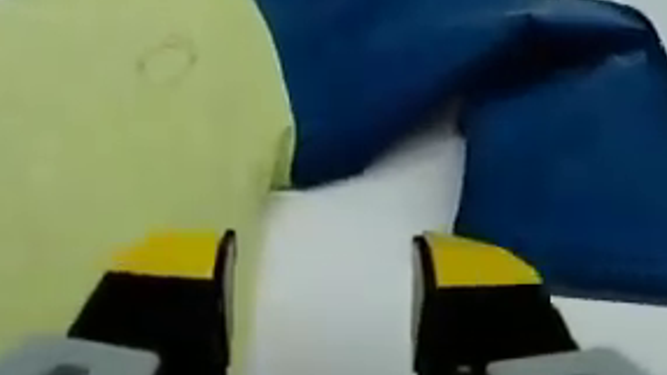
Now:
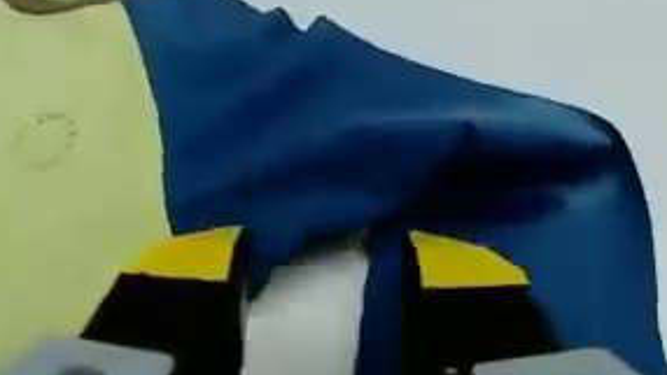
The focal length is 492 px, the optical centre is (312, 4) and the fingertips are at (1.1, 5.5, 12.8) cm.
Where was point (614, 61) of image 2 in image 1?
out of view
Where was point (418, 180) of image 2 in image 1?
[492, 63]
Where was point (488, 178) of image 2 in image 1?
[547, 59]
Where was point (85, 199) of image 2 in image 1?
[213, 107]
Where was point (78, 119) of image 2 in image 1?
[194, 46]
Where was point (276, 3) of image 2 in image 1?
out of view
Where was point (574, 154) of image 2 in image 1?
[614, 38]
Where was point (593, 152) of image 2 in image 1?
[630, 36]
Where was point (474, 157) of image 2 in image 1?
[536, 41]
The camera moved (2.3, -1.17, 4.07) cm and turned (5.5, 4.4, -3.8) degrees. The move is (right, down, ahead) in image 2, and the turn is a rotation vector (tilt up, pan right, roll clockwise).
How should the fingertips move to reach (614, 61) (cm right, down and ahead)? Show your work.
Match in image 1: out of view, so can't triangulate
Depth ≈ 19.8 cm
Right of the camera ≈ 14.1 cm
Down from the camera ≈ 2.7 cm
Offset = (right, down, depth) - fingertips = (14.1, 2.7, 19.8) - (1.1, 5.5, 12.8) = (13.0, -2.8, 7.0) cm
Between the fingers? no
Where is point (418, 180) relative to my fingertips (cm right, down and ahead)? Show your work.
Match in image 1: (492, 63)
Lens distortion: too large to triangulate
Depth ≈ 14.8 cm
Right of the camera ≈ 3.4 cm
Down from the camera ≈ 5.7 cm
Offset = (right, down, depth) - fingertips = (3.4, 5.7, 14.8) - (1.1, 5.5, 12.8) = (2.3, 0.2, 2.0) cm
Between the fingers? no
